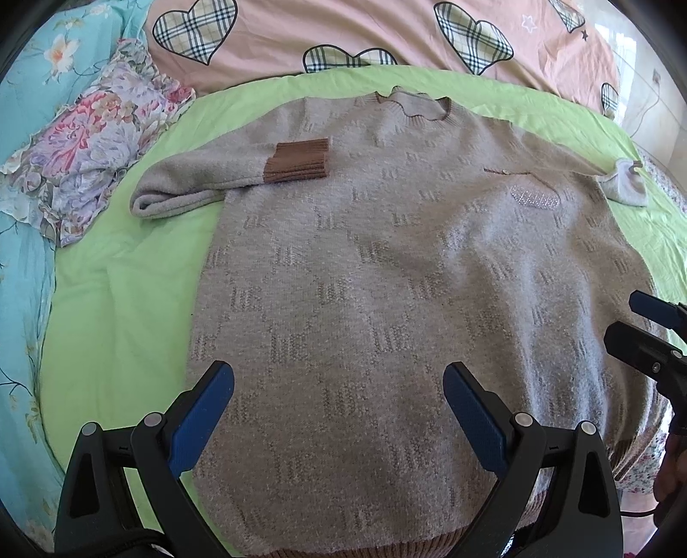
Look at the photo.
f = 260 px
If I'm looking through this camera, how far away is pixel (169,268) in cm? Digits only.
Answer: 20.3
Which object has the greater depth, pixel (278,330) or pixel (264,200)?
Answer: pixel (264,200)
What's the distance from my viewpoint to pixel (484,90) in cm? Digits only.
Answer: 37.9
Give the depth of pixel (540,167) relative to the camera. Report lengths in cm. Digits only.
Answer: 26.5
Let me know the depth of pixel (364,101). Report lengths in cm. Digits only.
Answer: 32.7
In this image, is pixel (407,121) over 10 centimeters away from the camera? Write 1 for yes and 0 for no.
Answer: 1
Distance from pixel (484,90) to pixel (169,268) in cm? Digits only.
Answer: 63.8
